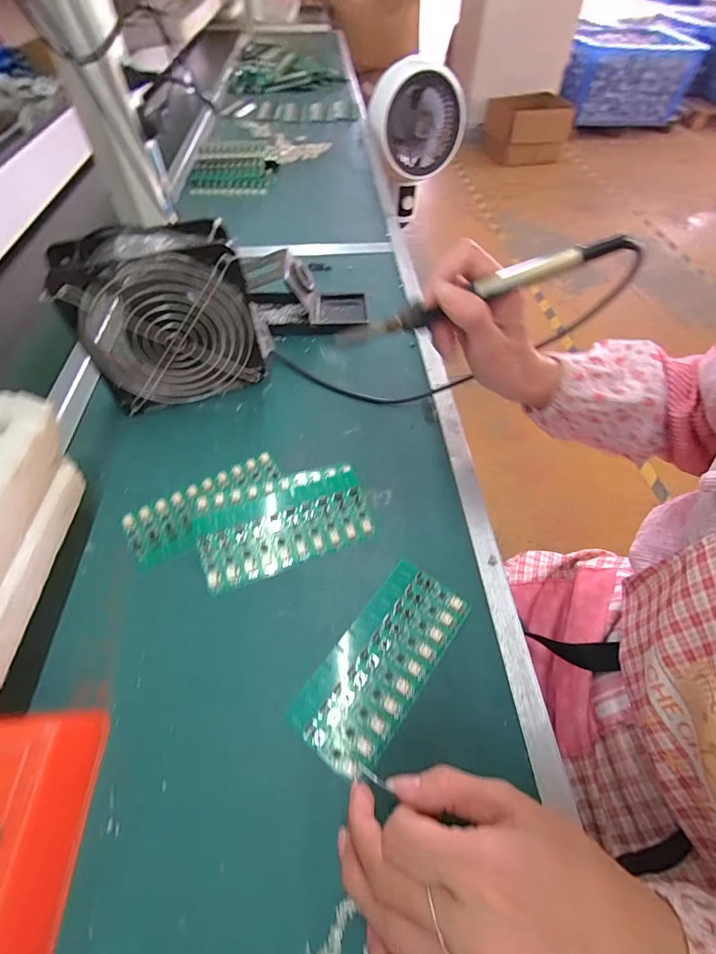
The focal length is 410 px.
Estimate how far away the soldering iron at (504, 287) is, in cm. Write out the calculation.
Opposite edges: (342, 341), (631, 239)
True size across the view: about 21.1 cm
Size in pixels = sqrt((631 - 342)^2 + (341 - 239)^2) = 306 px
Distance from the camera = focal length * true size / size in pixels = 410 * 21.1 / 306 = 28.3 cm
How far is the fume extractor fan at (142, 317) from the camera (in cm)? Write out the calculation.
Opposite edges: (61, 317), (242, 268)
True size across the view: about 17.8 cm
Size in pixels = sqrt((242 - 61)^2 + (317 - 268)^2) = 188 px
Distance from the camera = focal length * true size / size in pixels = 410 * 17.8 / 188 = 38.8 cm
